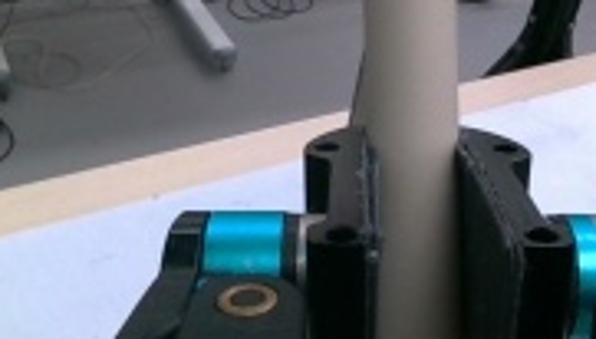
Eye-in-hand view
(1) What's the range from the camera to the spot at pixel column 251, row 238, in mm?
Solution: About 84mm.
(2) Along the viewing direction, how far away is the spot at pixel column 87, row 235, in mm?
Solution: About 499mm.
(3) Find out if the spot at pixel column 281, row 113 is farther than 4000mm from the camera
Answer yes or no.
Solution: No.
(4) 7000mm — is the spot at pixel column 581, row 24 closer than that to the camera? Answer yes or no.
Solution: Yes.
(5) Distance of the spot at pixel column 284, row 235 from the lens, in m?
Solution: About 0.083m.
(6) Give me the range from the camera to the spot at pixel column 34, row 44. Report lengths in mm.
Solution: About 1974mm.
